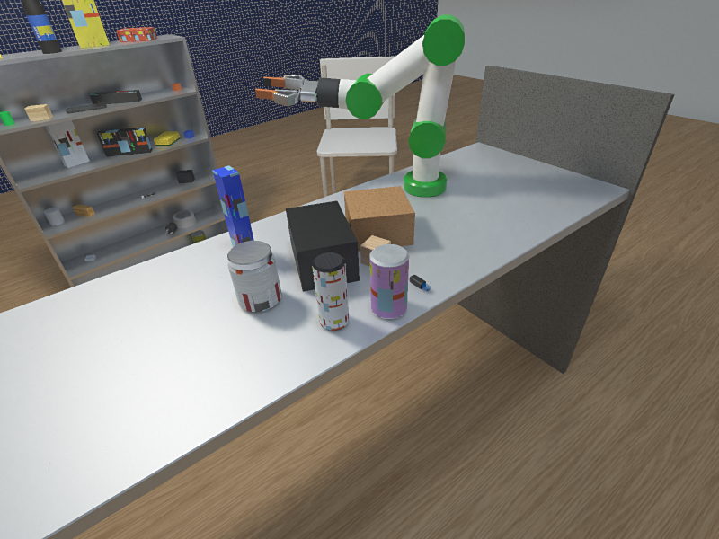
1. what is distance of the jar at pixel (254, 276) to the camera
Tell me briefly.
71.1 centimetres, roughly.
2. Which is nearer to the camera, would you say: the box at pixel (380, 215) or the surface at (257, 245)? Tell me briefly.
That would be the surface at (257, 245).
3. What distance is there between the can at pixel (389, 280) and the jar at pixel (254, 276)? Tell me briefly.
Roughly 23.3 centimetres in a straight line.
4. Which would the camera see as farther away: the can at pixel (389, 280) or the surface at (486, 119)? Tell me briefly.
The surface at (486, 119) is further away.
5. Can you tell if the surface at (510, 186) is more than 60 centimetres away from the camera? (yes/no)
Yes.
